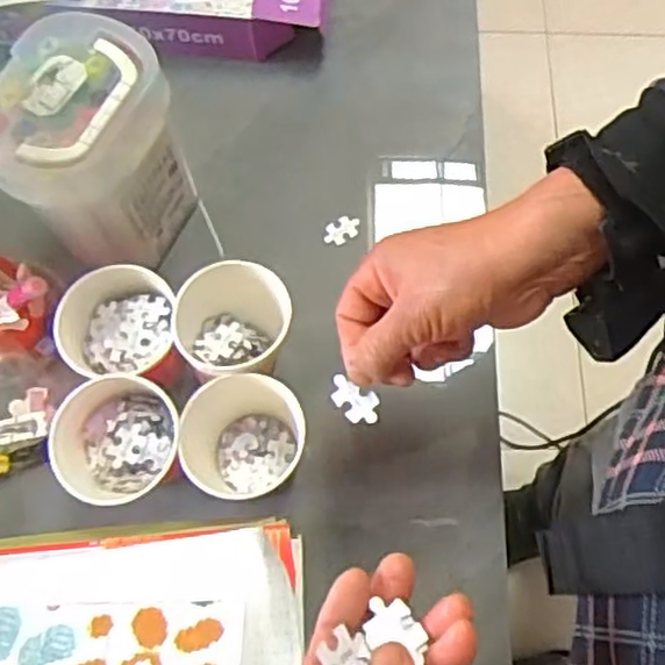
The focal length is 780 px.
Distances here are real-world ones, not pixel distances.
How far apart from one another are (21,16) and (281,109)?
0.208 m

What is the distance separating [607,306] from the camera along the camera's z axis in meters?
0.379

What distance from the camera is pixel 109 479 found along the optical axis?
486 millimetres

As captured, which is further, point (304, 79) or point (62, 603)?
point (304, 79)

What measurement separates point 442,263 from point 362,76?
0.317 m

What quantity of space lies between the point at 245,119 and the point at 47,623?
384 millimetres

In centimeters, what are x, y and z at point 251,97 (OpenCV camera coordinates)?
(-6.5, -19.1, 62.8)

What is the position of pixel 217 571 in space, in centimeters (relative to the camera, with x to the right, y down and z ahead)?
(-5.8, 12.3, 42.1)

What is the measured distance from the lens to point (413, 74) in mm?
631

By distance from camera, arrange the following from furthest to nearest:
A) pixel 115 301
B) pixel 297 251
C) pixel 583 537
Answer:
pixel 297 251, pixel 115 301, pixel 583 537

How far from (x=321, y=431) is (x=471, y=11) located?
383 millimetres

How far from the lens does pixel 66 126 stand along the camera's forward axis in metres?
0.446

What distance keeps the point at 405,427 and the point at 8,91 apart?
327 millimetres

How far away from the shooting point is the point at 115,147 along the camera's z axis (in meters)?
0.444

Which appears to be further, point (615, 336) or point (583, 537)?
point (615, 336)

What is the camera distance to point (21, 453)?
53.0cm

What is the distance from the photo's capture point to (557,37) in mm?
1408

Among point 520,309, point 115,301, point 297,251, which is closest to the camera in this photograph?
point 520,309

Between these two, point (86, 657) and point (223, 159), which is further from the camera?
point (223, 159)

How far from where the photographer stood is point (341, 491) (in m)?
0.542

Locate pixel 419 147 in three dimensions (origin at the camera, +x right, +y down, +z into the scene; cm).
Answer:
(6.8, -14.6, 60.5)

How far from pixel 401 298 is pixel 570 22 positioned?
49.66 inches

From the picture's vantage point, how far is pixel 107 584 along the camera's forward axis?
16.59 inches
